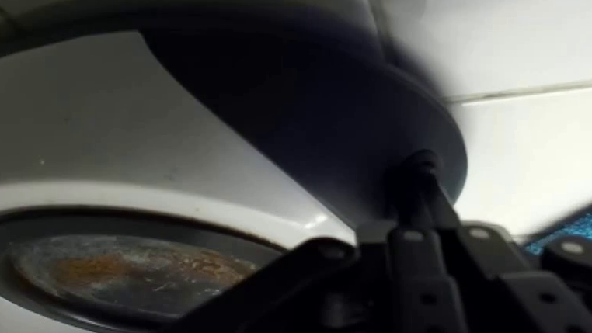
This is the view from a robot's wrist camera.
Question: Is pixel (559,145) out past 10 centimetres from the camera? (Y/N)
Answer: Y

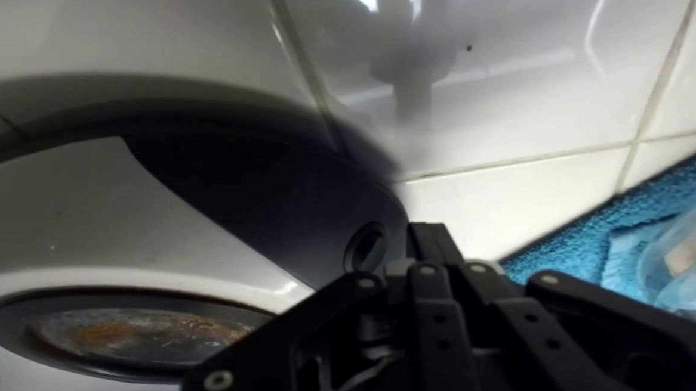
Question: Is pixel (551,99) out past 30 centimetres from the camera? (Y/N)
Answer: N

